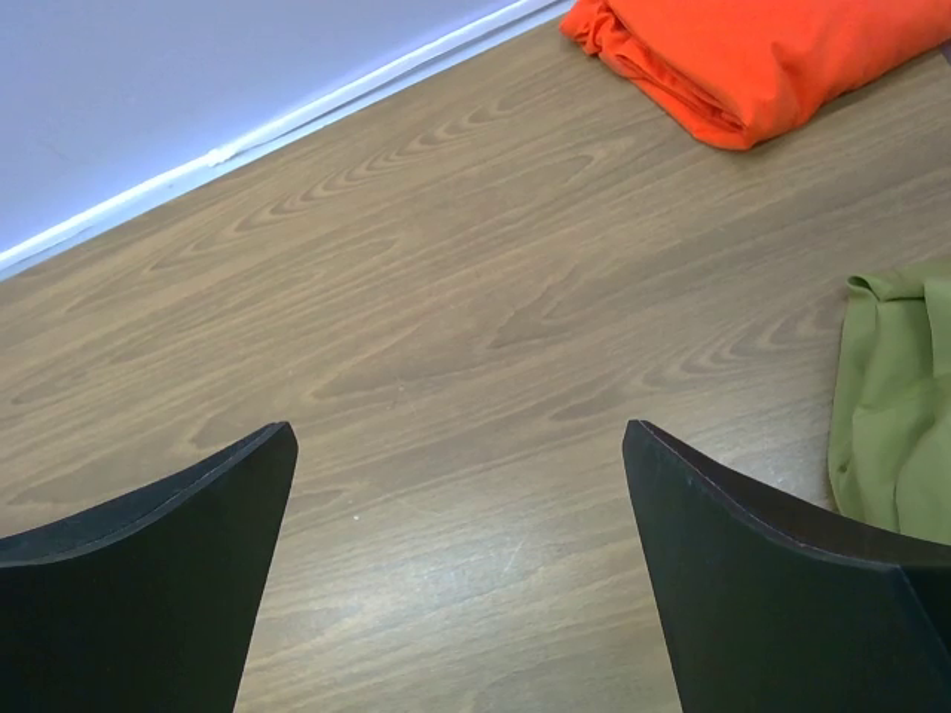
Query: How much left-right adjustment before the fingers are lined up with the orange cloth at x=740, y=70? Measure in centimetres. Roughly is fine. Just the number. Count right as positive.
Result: 16
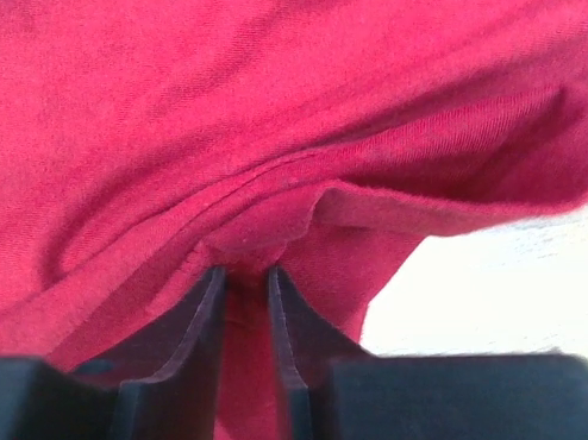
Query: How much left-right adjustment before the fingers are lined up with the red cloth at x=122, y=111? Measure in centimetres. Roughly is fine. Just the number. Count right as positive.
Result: -4
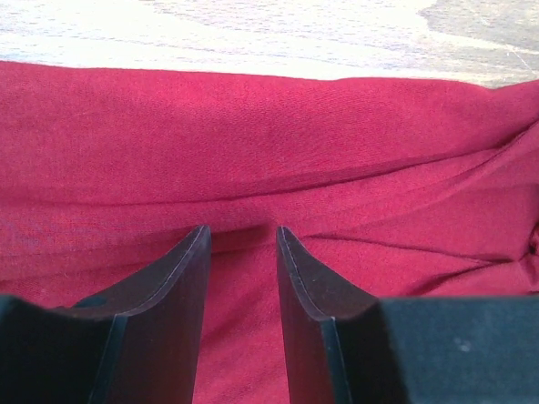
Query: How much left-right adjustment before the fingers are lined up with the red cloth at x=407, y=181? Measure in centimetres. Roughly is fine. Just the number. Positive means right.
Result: 8
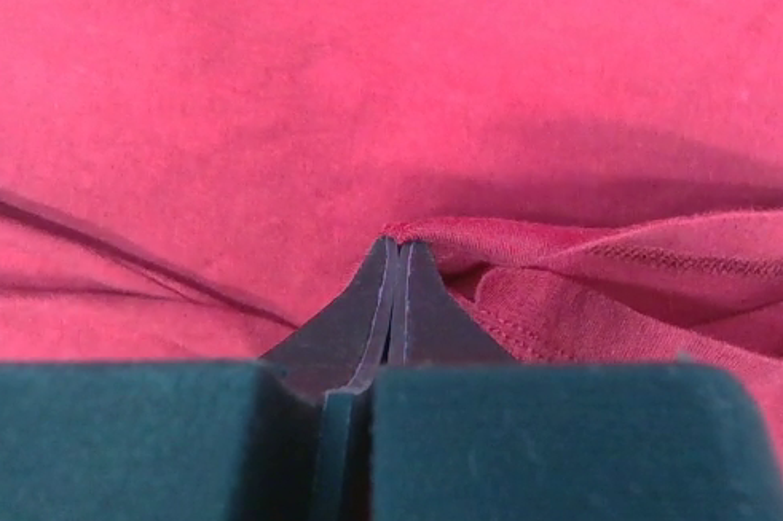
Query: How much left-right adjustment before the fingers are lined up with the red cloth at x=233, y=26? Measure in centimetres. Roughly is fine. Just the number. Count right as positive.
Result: -5
